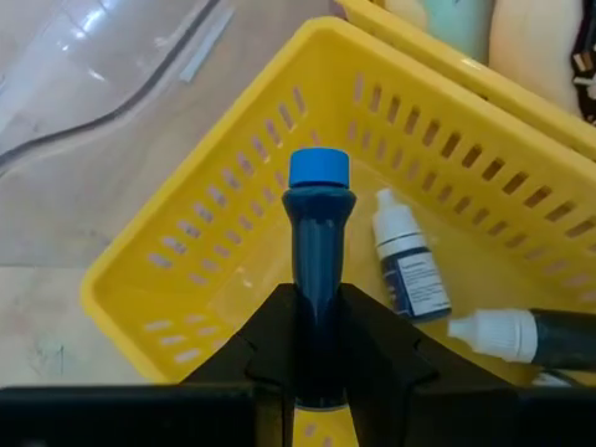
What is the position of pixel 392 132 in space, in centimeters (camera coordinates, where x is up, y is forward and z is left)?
(3.1, 13.9, -3.2)

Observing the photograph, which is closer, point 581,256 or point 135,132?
point 581,256

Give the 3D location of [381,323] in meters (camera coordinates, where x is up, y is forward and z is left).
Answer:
(-0.020, 0.081, -0.017)

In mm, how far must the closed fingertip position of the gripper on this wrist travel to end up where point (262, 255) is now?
55

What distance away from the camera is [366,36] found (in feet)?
0.38

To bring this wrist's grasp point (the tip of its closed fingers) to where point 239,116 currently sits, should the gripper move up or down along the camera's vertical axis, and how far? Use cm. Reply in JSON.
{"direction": "up", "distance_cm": 5.1}

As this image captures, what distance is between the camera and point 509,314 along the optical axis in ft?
0.44

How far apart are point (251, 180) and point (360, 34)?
0.06 meters

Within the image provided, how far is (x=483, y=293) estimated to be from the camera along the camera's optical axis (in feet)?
0.49

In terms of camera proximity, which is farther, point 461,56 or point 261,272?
point 261,272

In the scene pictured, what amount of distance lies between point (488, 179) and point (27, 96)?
0.723 feet

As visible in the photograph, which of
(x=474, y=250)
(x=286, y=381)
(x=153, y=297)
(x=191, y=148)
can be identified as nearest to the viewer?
(x=286, y=381)

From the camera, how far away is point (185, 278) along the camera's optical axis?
14.0cm

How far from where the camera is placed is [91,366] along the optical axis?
16.1cm

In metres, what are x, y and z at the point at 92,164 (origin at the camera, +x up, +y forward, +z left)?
(0.028, 0.186, 0.098)

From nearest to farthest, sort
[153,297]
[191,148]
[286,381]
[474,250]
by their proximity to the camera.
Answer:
[286,381] < [153,297] < [474,250] < [191,148]

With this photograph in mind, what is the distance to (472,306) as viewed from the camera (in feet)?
0.49

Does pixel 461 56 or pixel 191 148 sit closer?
pixel 461 56

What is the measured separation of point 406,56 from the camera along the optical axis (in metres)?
0.11

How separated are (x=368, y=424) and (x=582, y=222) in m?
0.08

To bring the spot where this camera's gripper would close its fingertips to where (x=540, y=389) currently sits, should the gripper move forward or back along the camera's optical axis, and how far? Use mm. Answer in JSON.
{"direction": "back", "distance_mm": 73}

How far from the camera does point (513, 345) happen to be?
129 millimetres

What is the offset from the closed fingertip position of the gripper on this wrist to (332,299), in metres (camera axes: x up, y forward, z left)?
(0.002, -0.013, -0.004)

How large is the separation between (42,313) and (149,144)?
0.293ft

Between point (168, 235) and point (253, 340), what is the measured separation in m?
0.06

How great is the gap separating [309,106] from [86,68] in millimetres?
136

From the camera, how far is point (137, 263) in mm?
117
